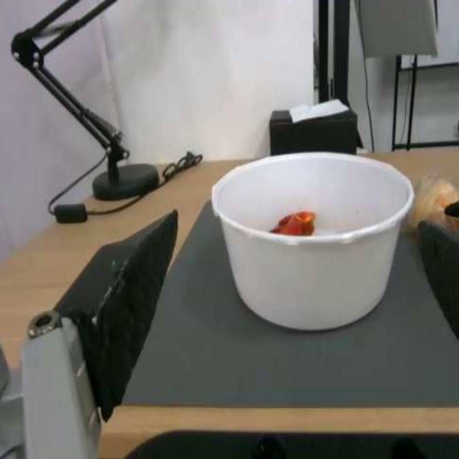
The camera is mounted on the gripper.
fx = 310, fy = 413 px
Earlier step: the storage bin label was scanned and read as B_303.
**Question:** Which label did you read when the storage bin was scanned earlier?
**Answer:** The storage bin label was read as B_303.

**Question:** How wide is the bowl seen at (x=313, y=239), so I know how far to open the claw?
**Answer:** 17.1cm

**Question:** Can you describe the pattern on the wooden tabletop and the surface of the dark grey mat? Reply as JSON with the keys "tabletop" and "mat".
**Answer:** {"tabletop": "light wood grain", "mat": "plain, no pattern"}

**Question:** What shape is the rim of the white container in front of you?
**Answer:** The rim of the white container is round.

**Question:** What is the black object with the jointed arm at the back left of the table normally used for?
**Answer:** It is a desk lamp, normally used to light up a work area.

